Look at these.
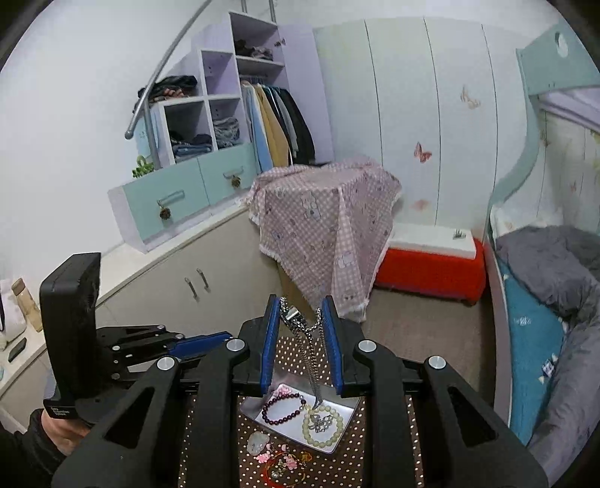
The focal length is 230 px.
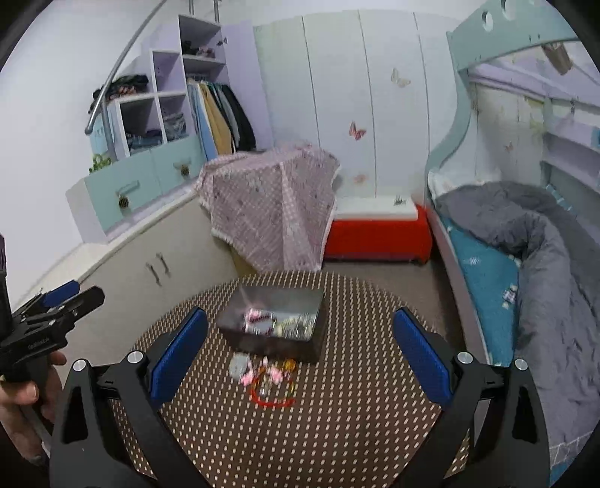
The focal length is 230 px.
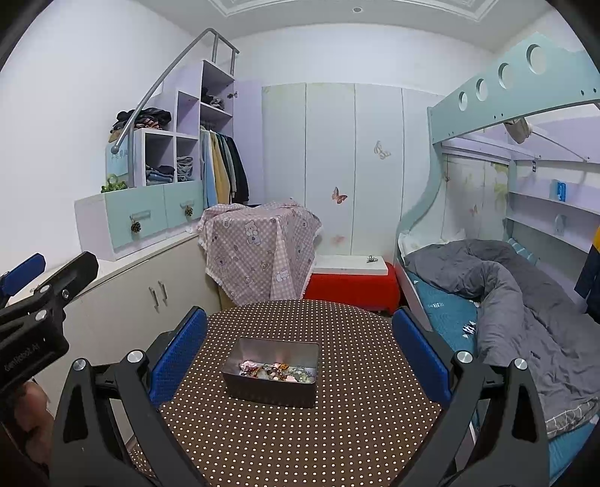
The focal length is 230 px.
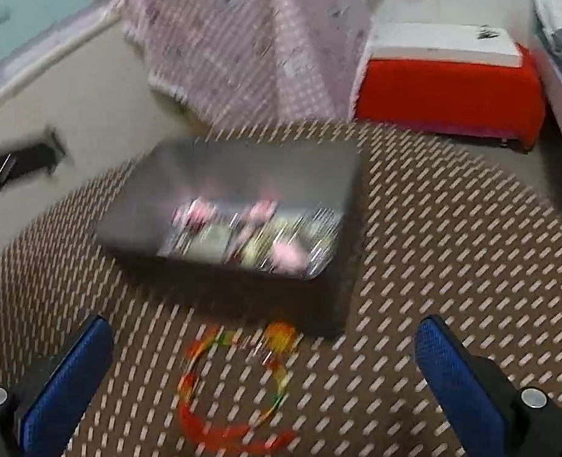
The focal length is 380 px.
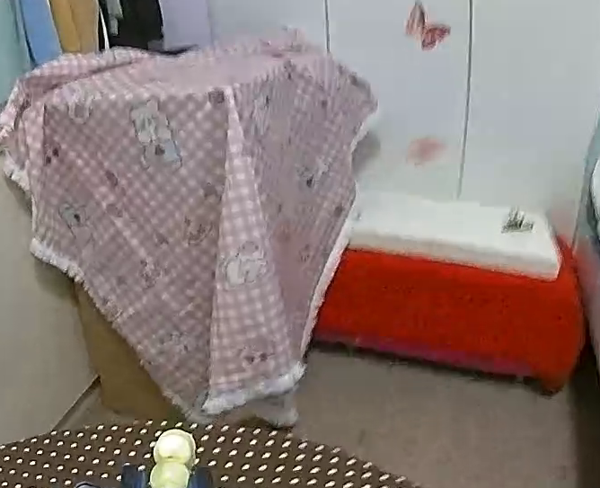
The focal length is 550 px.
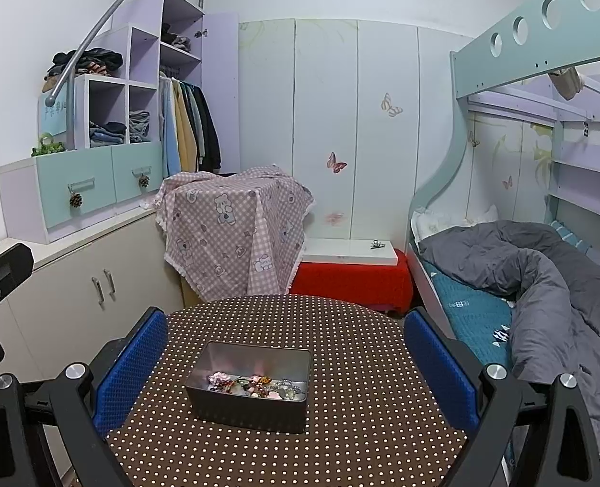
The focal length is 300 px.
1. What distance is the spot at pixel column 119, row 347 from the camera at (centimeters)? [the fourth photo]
22.8 centimetres
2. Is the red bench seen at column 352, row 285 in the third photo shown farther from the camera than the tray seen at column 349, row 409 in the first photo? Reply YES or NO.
YES
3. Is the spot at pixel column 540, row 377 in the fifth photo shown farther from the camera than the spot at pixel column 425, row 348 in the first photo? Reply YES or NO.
YES
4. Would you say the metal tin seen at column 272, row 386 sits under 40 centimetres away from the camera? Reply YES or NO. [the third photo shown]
YES
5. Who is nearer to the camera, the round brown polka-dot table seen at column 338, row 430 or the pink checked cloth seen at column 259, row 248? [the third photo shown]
the round brown polka-dot table
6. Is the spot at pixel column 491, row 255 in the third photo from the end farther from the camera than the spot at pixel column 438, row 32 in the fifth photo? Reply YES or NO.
NO
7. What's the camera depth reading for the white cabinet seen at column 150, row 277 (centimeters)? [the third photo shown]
86.3 centimetres
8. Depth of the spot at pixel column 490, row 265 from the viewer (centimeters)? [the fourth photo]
21.3 centimetres
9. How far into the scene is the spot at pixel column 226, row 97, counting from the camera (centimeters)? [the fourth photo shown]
104.5 centimetres
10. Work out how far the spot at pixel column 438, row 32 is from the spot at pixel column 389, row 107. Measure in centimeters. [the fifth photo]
26.7 centimetres
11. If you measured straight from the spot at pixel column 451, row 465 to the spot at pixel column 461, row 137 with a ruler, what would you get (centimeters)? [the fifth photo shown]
88.0 centimetres
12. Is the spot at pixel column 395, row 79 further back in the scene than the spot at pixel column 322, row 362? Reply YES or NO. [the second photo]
YES
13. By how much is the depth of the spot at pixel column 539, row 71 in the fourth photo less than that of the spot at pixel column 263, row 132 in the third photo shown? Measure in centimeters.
66.8 centimetres
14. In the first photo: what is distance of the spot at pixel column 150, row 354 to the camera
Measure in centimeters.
15.3 centimetres
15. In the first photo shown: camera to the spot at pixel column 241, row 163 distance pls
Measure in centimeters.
113.7 centimetres
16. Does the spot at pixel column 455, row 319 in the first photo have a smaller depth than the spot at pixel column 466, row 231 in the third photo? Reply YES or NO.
YES
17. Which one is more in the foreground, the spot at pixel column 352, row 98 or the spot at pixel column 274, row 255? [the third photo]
the spot at pixel column 274, row 255
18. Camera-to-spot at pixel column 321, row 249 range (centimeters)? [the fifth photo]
134.2 centimetres
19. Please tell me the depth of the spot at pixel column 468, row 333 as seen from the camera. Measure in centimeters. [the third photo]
76.3 centimetres
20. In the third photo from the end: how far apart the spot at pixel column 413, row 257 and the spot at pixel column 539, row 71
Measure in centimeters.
137.9 centimetres
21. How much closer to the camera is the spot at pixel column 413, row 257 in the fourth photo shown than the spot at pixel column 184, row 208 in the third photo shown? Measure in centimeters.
98.3 centimetres
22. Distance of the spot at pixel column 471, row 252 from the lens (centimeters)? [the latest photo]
132.7 centimetres
